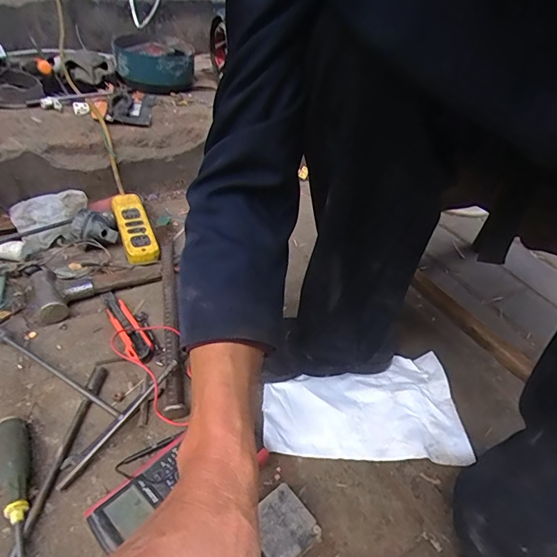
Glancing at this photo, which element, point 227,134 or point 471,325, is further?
point 471,325

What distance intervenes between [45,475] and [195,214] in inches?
14.36

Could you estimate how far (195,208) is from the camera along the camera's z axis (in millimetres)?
330

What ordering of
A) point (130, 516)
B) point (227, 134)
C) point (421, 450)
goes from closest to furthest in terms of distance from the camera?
point (227, 134)
point (130, 516)
point (421, 450)

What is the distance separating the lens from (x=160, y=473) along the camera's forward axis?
0.450m

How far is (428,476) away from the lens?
0.509 meters

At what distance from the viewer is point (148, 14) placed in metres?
1.194

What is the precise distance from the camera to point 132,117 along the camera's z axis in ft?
3.094

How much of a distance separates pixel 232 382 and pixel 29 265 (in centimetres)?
60.8

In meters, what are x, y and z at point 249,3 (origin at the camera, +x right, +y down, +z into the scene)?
(-0.018, -0.174, 0.262)

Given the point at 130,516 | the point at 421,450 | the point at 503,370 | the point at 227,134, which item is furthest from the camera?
the point at 503,370

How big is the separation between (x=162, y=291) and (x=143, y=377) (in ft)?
0.616

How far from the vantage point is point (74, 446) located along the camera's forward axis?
0.497 metres

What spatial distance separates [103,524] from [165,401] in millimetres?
168

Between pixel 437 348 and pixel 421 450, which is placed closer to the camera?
pixel 421 450

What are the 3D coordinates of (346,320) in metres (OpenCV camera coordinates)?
(0.074, 0.046, 0.454)

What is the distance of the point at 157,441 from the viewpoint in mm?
513

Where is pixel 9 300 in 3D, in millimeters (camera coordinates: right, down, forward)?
(-433, 35, 668)

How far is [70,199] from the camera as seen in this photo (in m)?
0.779

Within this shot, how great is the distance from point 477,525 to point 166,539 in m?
0.286

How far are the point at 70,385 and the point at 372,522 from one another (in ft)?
1.337

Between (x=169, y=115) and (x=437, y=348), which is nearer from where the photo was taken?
(x=437, y=348)

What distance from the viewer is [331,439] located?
53.3cm
